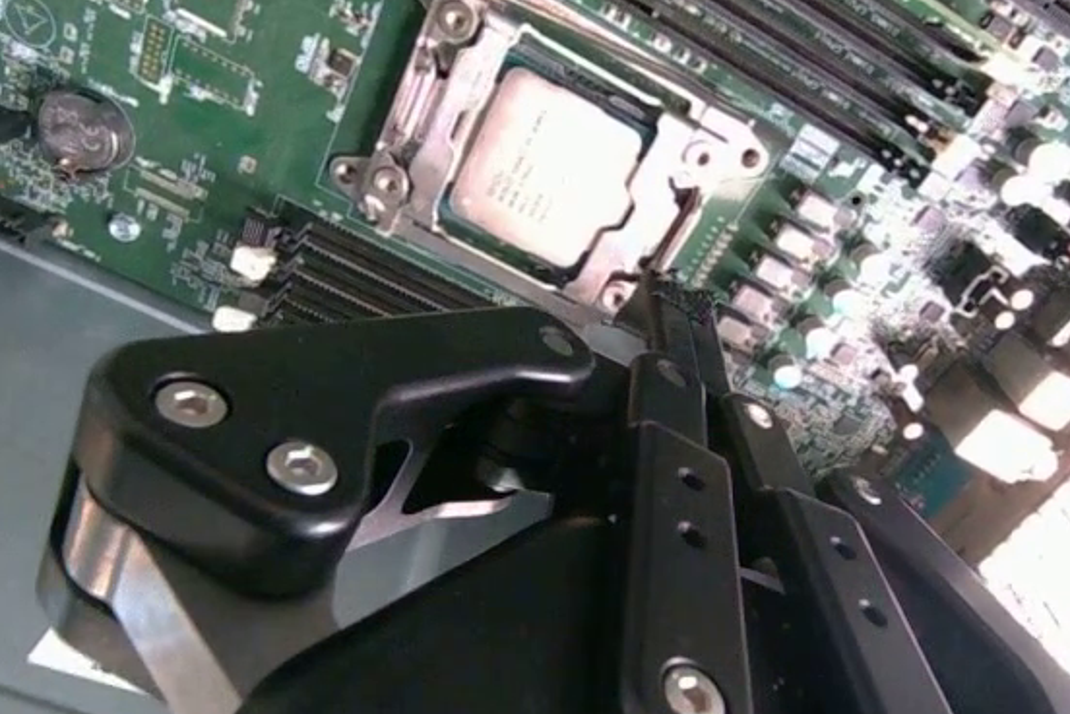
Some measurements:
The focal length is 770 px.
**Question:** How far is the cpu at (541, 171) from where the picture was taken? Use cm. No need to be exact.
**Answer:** 20 centimeters

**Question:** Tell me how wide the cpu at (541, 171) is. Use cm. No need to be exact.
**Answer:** 4 centimeters

